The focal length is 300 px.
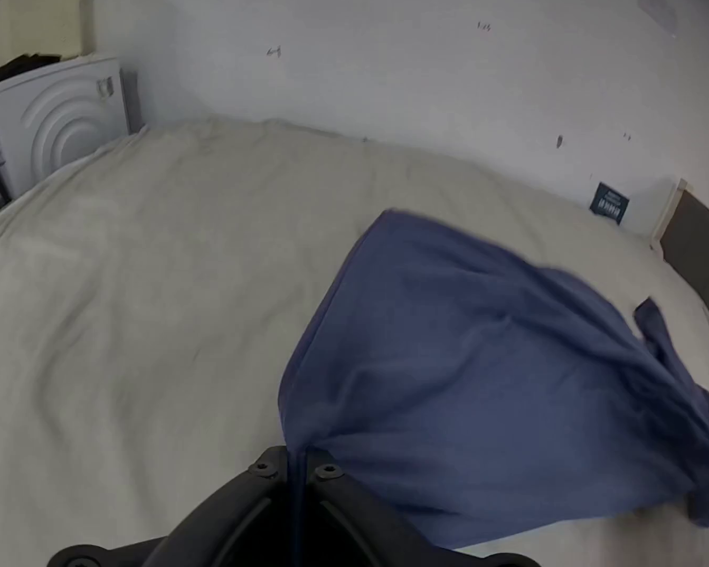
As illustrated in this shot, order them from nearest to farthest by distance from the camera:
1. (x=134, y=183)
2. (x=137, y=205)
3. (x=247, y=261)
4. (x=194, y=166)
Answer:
(x=247, y=261), (x=137, y=205), (x=134, y=183), (x=194, y=166)

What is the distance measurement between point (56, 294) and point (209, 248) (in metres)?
0.188

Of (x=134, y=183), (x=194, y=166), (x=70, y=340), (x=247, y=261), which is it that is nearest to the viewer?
(x=70, y=340)

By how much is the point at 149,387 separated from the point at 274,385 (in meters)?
0.095

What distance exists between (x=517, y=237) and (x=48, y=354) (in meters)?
0.632

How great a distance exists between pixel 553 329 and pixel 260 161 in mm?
546

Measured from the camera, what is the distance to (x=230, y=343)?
218 mm

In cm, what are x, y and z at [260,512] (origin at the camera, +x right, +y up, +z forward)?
(-2.2, -5.9, 5.9)

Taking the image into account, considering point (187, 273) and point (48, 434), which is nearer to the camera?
point (48, 434)

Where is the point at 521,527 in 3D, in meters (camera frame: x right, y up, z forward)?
(0.125, -0.158, 0.141)

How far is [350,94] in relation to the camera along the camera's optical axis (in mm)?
873

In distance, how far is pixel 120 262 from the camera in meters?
0.266

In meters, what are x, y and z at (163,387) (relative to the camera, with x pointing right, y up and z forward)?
(-0.135, -0.073, 0.176)

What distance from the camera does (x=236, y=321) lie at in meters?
0.235

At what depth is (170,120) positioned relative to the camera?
3.205 ft

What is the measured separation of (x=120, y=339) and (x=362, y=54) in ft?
3.285

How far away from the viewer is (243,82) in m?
0.876

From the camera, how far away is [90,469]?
11.5 centimetres

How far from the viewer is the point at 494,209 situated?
21.41 inches

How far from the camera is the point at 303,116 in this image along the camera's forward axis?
3.079 ft

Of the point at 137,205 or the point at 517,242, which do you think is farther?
the point at 517,242

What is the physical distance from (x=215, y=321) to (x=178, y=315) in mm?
36

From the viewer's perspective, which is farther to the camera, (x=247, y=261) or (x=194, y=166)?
(x=194, y=166)
